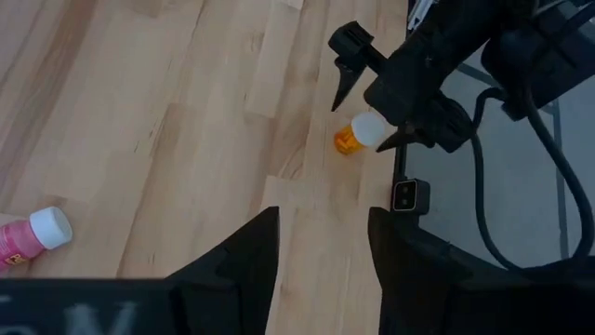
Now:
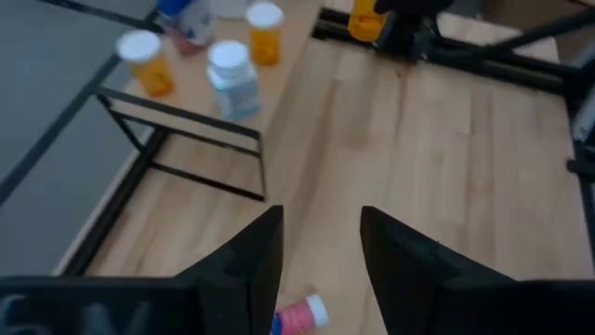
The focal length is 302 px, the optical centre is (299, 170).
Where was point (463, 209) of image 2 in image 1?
[277, 100]
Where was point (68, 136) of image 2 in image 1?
out of view
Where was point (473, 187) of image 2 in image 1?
[294, 75]
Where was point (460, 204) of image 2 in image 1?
[275, 93]
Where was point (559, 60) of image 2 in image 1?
out of view
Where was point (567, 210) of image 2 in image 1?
hidden
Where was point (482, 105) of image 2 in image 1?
out of view
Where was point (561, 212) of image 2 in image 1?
hidden
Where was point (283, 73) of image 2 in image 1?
out of view
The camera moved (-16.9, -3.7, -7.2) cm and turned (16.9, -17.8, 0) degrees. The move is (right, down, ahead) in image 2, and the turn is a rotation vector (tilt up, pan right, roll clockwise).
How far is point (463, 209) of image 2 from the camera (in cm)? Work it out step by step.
Same point in image 1: (277, 100)
Lens distortion: small
Corrected for the turn = (277, 100) rotated by (-16.9, 17.8, 0) degrees = (372, 190)
Shift in x = 372 - 463 = -91 px
Pixels from centre = 372 - 299 = 73 px
Depth = (focal length * move right - pixels from centre * move ahead) / shift = (302 * (-16.9) - 73 * (-7.2)) / (-91) = (-5103.8 - (-525.6)) / (-91) = -4578.2 / (-91) = 50.3 cm
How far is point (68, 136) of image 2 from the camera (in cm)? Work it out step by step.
Same point in image 1: out of view, so can't triangulate
Depth ≈ 147.7 cm
